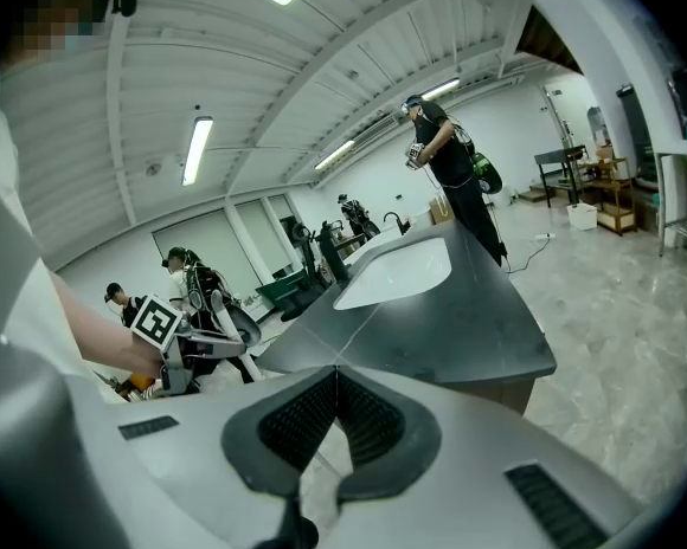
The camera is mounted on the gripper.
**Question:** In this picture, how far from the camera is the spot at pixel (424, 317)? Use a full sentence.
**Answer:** The spot at pixel (424, 317) sits 243 millimetres from the camera.

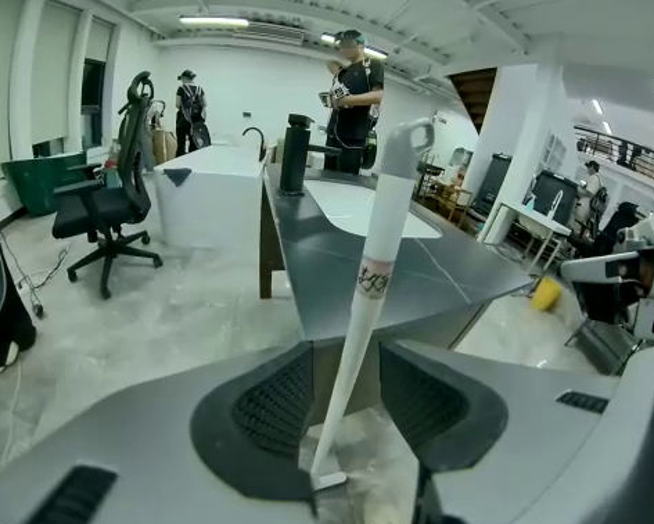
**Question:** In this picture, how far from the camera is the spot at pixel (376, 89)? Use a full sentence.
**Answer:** The spot at pixel (376, 89) sits 1136 millimetres from the camera.

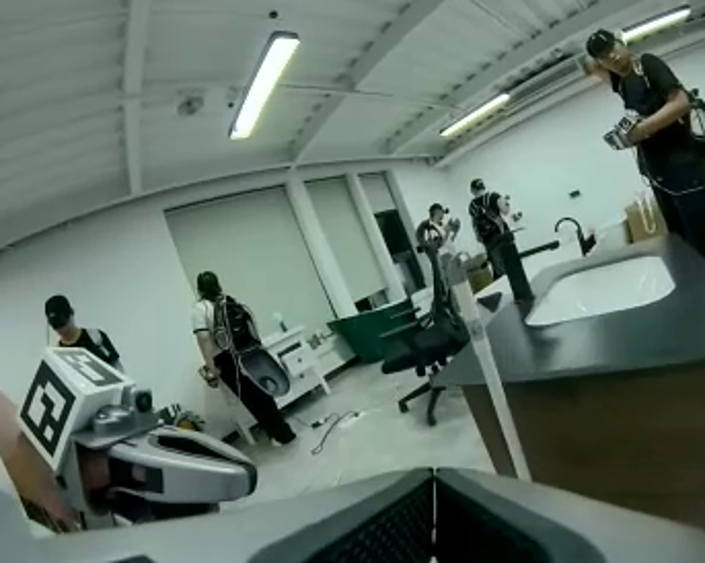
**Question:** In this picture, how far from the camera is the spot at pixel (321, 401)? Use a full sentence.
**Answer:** The spot at pixel (321, 401) sits 3046 millimetres from the camera.

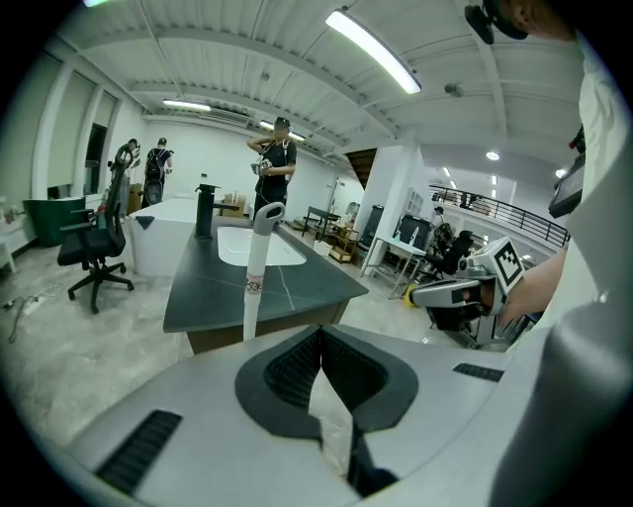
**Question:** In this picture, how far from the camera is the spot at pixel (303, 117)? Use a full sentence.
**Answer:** The spot at pixel (303, 117) sits 2808 millimetres from the camera.

